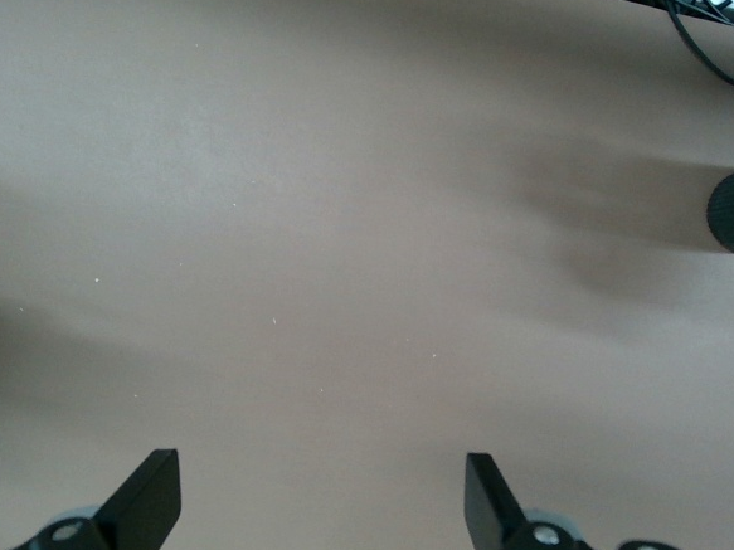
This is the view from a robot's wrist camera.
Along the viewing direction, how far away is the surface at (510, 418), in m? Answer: That's 0.570 m.
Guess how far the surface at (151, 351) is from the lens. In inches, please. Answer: Roughly 22.9 in.
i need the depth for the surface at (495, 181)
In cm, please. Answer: Approximately 55.7 cm.
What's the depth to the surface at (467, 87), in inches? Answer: Its depth is about 21.8 in.
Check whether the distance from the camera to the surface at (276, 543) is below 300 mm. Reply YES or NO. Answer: NO
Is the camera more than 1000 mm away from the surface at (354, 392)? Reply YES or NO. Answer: NO
